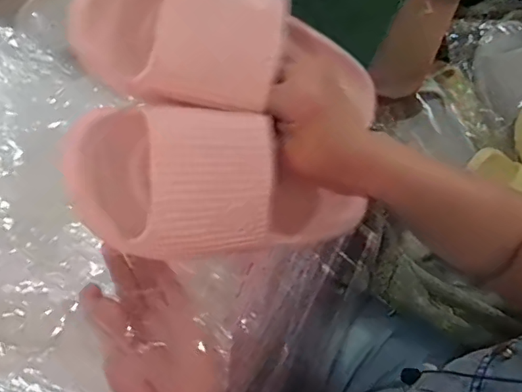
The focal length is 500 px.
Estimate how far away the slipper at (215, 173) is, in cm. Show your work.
Opposite edges: (80, 215), (366, 199)
Real size across the view: about 20.9 cm
Apparent size = sqrt((366 - 80)^2 + (215 - 199)^2) = 286 px
Distance = focal length * real size / apparent size = 500 * 20.9 / 286 = 36.5 cm
